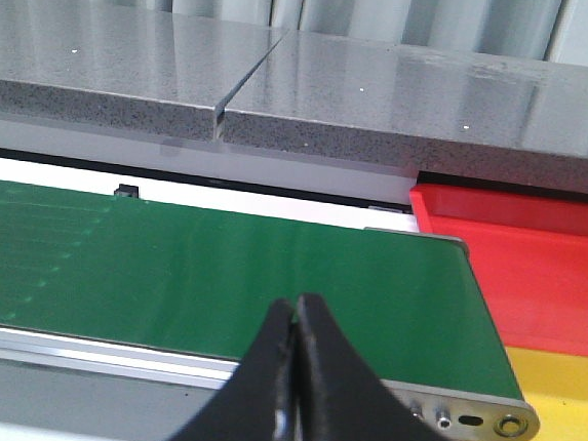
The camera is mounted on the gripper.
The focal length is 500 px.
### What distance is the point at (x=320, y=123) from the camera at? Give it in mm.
517

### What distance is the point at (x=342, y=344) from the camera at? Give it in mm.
91

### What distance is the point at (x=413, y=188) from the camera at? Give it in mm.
551

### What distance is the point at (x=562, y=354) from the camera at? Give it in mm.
344

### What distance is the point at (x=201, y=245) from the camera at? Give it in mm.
341

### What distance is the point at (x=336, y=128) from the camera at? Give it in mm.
517

